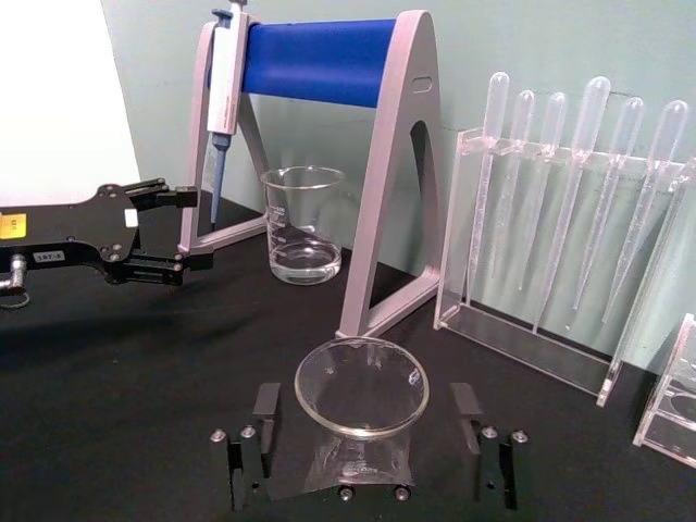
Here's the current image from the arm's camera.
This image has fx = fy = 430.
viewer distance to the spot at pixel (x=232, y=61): 42.9 centimetres
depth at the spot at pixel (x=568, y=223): 36.6 centimetres
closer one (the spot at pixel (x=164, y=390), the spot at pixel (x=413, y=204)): The spot at pixel (x=164, y=390)
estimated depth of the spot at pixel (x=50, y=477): 27.0 centimetres
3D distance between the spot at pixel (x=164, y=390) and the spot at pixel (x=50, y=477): 8.8 centimetres
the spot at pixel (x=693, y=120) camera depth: 29.1 centimetres
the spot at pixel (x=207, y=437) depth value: 29.8 centimetres
